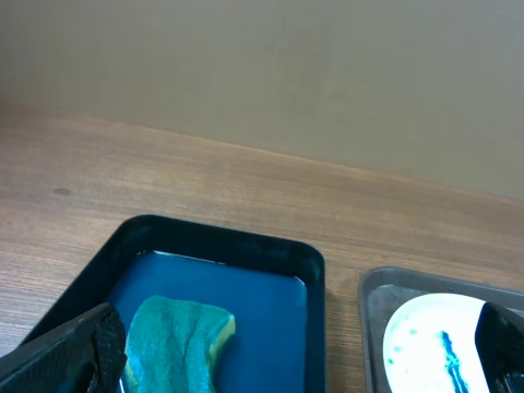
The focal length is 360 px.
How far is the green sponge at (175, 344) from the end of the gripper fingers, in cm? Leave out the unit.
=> 16.9
